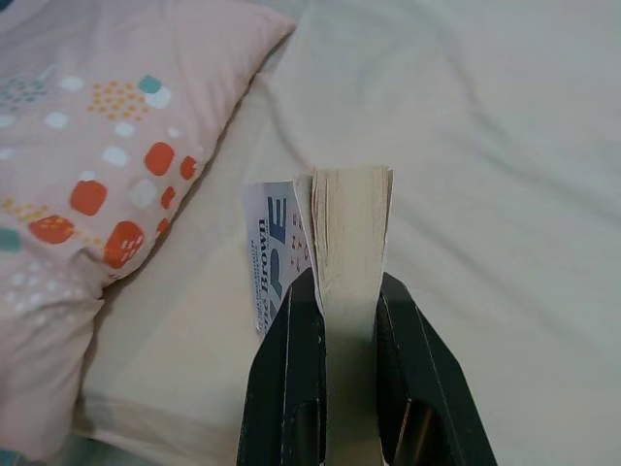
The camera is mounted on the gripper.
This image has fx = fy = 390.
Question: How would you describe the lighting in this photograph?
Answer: The lighting is rather dim and soft, with muted colours.

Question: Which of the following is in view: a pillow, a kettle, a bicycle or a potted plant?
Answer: Pillow.

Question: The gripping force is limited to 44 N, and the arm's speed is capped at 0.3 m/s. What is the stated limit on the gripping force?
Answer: 44 N.

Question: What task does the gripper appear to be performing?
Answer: The gripper appears to be grasping or holding a book above a bed.

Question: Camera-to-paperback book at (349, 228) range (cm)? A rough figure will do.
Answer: Roughly 9 centimeters

